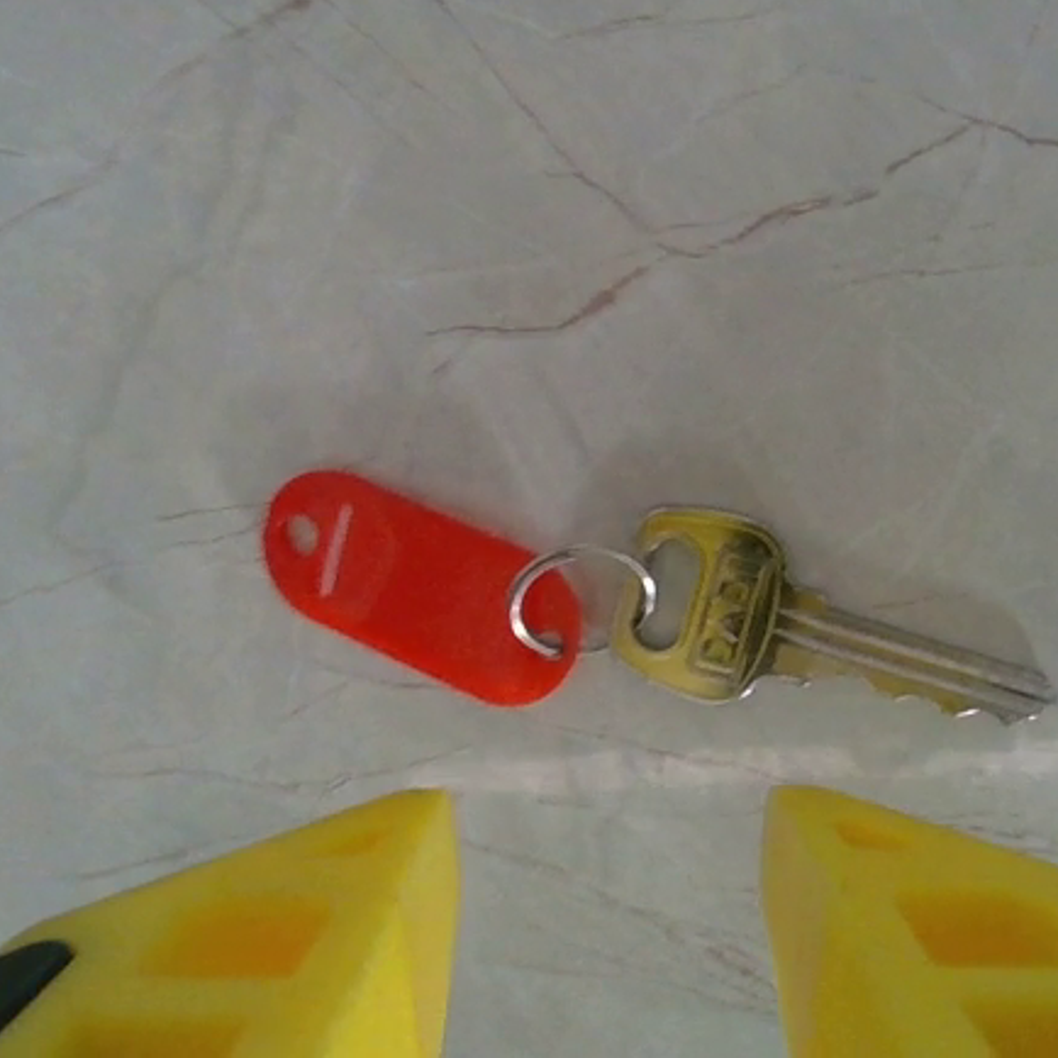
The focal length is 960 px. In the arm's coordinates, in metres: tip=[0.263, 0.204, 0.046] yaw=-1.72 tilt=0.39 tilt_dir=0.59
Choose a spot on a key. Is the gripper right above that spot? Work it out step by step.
Key: at (756, 625)
Going straight down, the gripper lands at: (671, 705)
Error right in the picture ≈ 0.011 m
Error up in the picture ≈ 0.012 m
Picture right, in the arm's axes = (cos(yaw), sin(yaw)) = (cos(-1.72), sin(-1.72)) = (-0.149, -0.989)
Picture up, in the arm's axes = (-sin(yaw), cos(yaw)) = (0.989, -0.149)
Move = error right * picture right + error up * picture up = 0.011 * (-0.149, -0.989) + 0.012 * (0.989, -0.149) = (0.010, -0.013) m
Target = tip + move = (0.263, 0.204) + (0.010, -0.013) = (0.273, 0.191) m
Length of the move = sqrt(0.010^2 + (-0.013)^2) = 0.016 m
Lined up (within 0.02 m)? 0.016 < 0.02, so yes
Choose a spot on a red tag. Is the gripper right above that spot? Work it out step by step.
Red tag: at (383, 569)
Going straight down, the gripper lands at: (671, 705)
Error right in the picture ≈ -0.040 m
Error up in the picture ≈ 0.016 m
Picture right, in the arm's axes = (cos(yaw), sin(yaw)) = (cos(-1.72), sin(-1.72)) = (-0.149, -0.989)
Picture up, in the arm's axes = (-sin(yaw), cos(yaw)) = (0.989, -0.149)
Move = error right * picture right + error up * picture up = -0.040 * (-0.149, -0.989) + 0.016 * (0.989, -0.149) = (0.022, 0.037) m
Target = tip + move = (0.263, 0.204) + (0.022, 0.037) = (0.285, 0.241) m
Length of the move = sqrt(0.022^2 + 0.037^2) = 0.043 m
Lined up (within 0.02 m)? 0.043 >= 0.02, so no
